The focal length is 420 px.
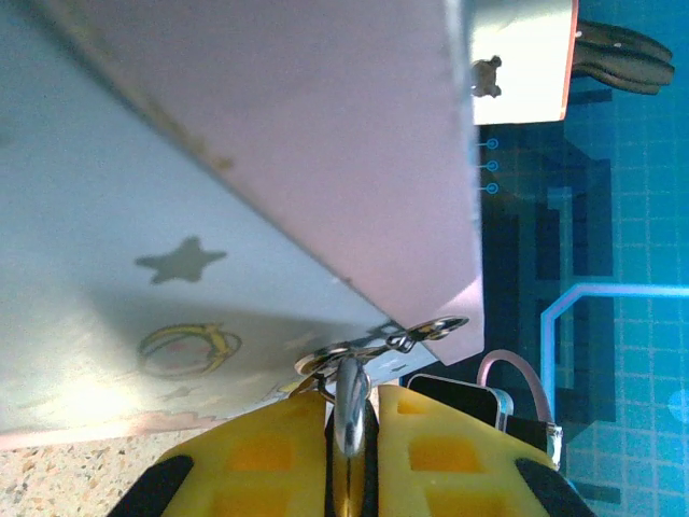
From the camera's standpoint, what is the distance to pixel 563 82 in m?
0.431

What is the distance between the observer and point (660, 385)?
56.4 centimetres

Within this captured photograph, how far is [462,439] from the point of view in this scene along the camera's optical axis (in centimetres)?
6.9

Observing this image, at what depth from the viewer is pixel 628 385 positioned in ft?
1.892

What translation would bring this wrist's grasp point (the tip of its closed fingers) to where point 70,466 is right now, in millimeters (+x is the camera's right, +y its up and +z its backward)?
(-88, -32, -39)

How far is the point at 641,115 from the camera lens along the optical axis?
608mm

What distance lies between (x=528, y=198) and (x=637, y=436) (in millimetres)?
365

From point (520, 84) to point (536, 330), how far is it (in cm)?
35.7

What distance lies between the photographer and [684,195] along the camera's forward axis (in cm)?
57.8

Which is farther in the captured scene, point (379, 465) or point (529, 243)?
point (529, 243)

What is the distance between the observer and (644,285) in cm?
58.3

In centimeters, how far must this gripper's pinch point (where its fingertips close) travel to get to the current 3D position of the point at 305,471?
3.4

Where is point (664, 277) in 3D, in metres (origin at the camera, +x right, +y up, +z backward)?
(0.445, -0.027, -0.576)

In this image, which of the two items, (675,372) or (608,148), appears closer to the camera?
(675,372)

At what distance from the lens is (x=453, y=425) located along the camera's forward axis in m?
0.072

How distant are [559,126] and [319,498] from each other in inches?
28.23

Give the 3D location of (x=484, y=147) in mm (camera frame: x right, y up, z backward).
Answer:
(228, 180, -678)

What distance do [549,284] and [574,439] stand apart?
0.222 m

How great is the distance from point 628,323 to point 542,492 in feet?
2.138

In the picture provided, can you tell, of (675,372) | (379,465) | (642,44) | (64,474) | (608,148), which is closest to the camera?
(379,465)

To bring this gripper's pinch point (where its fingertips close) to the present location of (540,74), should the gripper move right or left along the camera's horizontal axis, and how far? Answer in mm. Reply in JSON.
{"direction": "right", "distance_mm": 203}

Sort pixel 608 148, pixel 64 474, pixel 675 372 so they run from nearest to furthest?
pixel 64 474 < pixel 675 372 < pixel 608 148

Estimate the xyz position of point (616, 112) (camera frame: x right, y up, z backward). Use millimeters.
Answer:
(406, 217, -620)

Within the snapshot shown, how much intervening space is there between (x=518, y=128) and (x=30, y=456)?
0.708 metres

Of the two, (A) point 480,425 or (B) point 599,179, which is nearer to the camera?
(A) point 480,425

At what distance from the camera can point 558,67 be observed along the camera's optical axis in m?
0.423

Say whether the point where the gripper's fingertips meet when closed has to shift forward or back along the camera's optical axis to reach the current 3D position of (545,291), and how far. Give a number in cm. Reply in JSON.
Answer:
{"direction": "forward", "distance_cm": 53.2}
